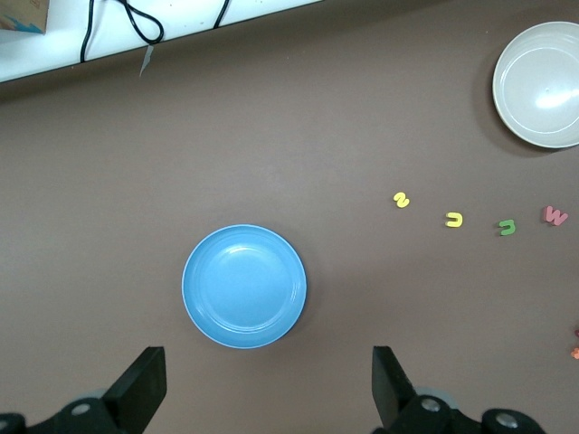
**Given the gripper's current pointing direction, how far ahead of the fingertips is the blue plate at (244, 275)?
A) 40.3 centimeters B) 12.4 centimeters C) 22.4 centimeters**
A

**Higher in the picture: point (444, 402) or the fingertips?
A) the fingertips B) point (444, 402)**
A

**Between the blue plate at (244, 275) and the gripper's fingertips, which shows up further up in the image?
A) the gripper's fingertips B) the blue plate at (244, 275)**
B

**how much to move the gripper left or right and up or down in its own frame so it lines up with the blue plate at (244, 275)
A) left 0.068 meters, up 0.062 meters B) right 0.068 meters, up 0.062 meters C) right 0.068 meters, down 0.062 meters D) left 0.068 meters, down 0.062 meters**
D

